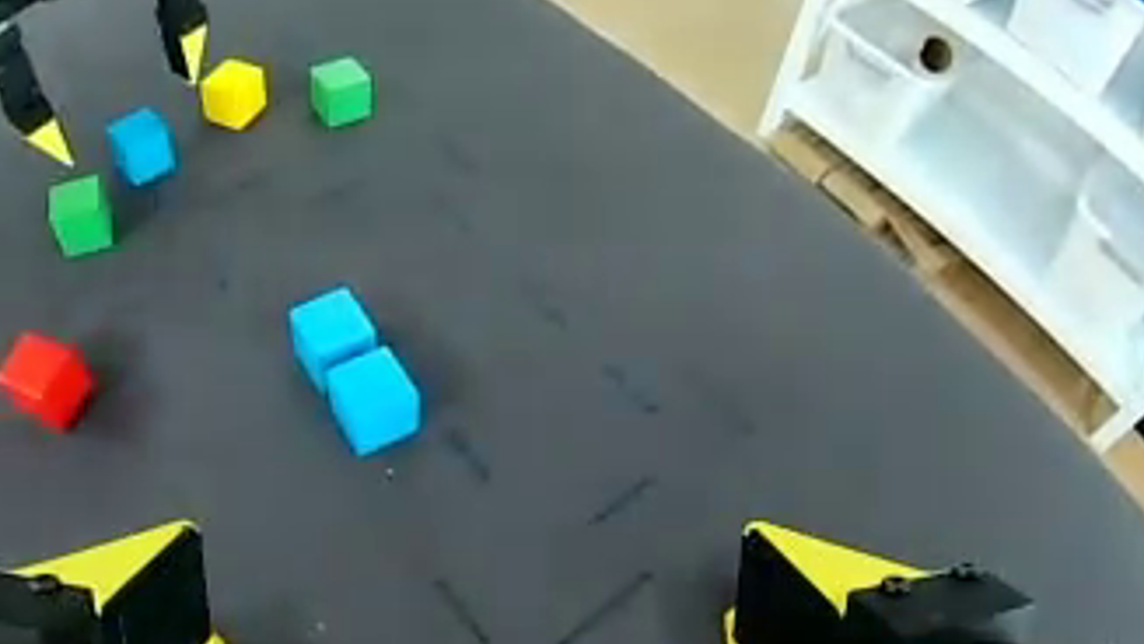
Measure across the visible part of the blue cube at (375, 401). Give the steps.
Real span ~ 3.9 cm
Edges: (354, 359), (395, 440)
Span in pixels = sqrt((395 - 354)**2 + (440 - 359)**2) = 91 px
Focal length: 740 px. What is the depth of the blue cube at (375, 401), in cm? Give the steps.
Depth = focal length * real span / span in pixels = 740 * 3.9 / 91 = 31.7 cm
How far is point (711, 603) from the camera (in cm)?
28.1
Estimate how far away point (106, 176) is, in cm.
41.2
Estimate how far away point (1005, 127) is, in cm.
155.2
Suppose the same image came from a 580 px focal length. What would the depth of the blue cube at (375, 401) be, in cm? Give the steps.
Depth = focal length * real span / span in pixels = 580 * 3.9 / 91 = 24.9 cm
